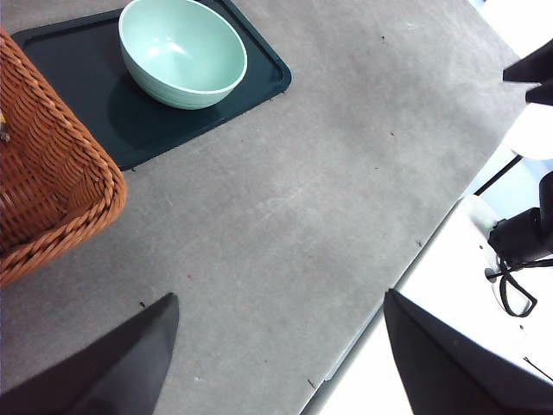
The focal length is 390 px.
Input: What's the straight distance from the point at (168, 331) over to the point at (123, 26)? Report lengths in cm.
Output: About 33.3 cm.
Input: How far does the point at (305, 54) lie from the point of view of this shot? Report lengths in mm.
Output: About 539 mm.
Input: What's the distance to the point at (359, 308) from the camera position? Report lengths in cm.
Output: About 39.9 cm.
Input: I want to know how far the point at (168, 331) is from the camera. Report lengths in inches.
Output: About 4.4 in.
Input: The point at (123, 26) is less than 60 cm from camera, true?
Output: Yes.
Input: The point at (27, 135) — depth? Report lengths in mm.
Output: About 302 mm.
